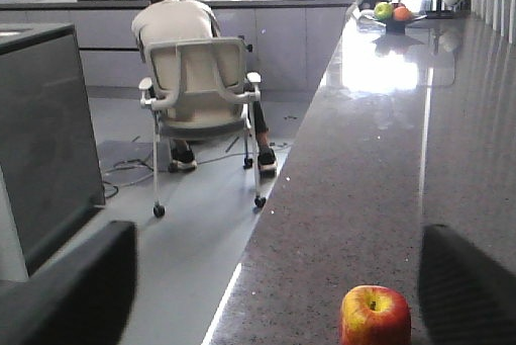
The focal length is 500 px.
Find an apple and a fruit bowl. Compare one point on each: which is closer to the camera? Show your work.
Apple: at (374, 326), depth ≈ 45.9 cm
Fruit bowl: at (393, 13), depth ≈ 225.5 cm
Comparison: 45.9 < 225.5
Answer: apple
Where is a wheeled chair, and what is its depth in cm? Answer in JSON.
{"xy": [200, 100], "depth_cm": 231.5}
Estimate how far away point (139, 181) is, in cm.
289.6
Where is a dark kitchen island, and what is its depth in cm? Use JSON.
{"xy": [30, 140], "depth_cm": 204.0}
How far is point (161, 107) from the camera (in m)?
2.290
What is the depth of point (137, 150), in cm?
337.7
